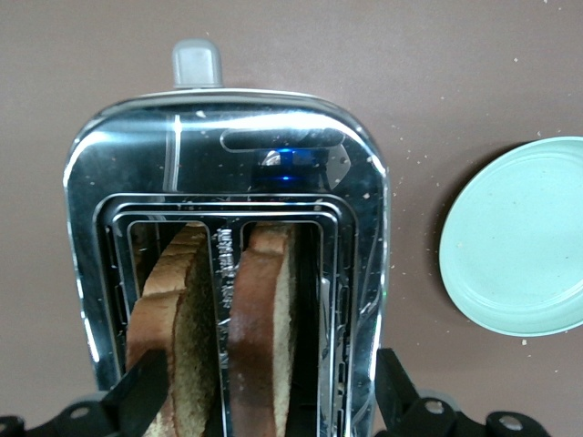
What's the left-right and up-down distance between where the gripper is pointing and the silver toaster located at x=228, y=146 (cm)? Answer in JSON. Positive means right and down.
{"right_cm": -1.7, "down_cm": -9.5}

